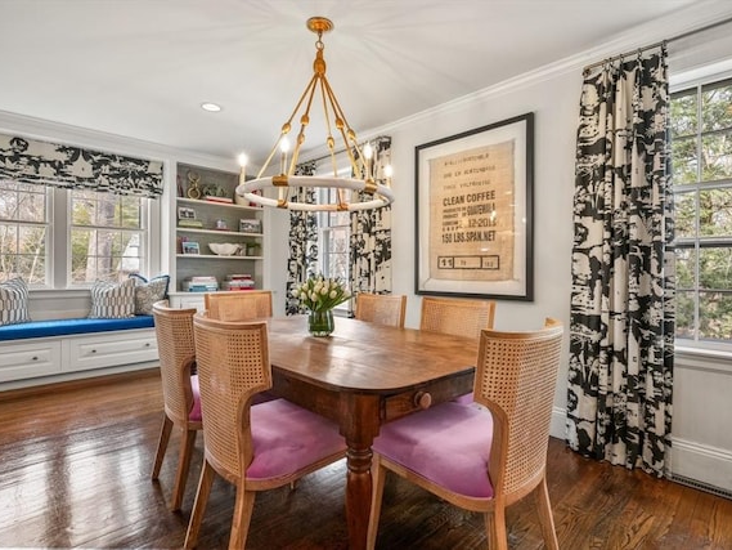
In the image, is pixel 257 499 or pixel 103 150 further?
pixel 103 150

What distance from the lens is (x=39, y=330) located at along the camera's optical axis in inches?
144

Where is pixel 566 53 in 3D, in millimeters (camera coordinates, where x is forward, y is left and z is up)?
(2520, -1281, 1410)

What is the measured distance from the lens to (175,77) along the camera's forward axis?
115 inches

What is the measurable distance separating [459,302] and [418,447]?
3.78 feet

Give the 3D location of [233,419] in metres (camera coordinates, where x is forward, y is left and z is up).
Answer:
(1.39, 0.46, -0.50)

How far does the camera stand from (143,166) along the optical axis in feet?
15.0

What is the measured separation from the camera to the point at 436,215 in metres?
3.42

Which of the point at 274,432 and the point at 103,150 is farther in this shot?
the point at 103,150

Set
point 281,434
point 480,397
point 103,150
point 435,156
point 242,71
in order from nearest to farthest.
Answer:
point 480,397 → point 281,434 → point 242,71 → point 435,156 → point 103,150

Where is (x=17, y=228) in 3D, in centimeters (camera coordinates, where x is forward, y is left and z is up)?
(403, 344, 46)

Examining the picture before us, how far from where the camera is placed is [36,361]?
3677 millimetres

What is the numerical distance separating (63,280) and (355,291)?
10.0ft

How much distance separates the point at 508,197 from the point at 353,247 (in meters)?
1.67

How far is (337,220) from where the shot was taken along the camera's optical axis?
474 centimetres

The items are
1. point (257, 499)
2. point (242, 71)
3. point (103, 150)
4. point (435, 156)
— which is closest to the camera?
point (257, 499)

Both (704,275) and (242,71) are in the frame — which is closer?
(704,275)

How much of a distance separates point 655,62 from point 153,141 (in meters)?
4.54

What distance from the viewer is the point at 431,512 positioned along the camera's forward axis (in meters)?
1.88

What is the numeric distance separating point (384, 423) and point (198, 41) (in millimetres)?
2451

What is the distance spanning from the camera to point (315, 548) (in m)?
1.63

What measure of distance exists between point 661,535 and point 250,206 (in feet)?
16.7

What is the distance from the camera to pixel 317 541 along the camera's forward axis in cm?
167
